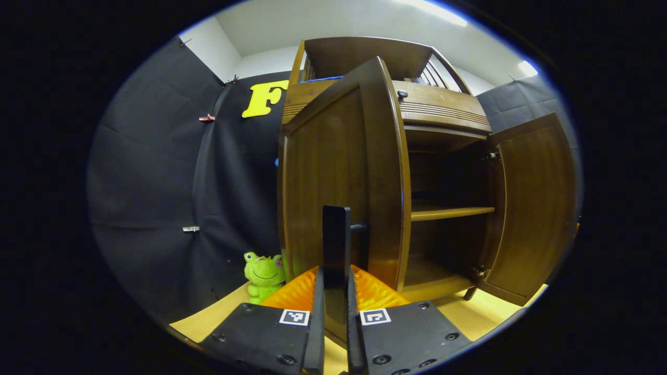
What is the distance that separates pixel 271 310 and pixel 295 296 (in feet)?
0.078

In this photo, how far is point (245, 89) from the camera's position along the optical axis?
80.4 centimetres

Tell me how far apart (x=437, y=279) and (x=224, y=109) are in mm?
1443

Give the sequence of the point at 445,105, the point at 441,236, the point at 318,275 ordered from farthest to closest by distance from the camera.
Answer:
the point at 441,236
the point at 445,105
the point at 318,275

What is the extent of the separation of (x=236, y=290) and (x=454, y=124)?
3.096 feet

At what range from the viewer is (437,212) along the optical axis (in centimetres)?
33.8

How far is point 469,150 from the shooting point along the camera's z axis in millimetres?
387

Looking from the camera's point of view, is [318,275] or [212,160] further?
[212,160]

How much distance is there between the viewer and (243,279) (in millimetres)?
757

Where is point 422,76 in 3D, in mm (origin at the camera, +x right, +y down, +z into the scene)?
(457, -655, 567)

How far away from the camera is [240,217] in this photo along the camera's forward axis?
77.6 centimetres

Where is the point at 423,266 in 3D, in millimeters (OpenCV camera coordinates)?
(365, 352, 528)

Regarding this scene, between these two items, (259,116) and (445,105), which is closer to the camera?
(445,105)

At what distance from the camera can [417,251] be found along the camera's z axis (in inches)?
25.90

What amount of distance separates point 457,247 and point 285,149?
672 millimetres

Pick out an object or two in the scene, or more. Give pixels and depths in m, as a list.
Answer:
- bright green frog figurine (263, 273): 0.420 m

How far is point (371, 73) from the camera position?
135 mm

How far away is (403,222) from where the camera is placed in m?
0.121
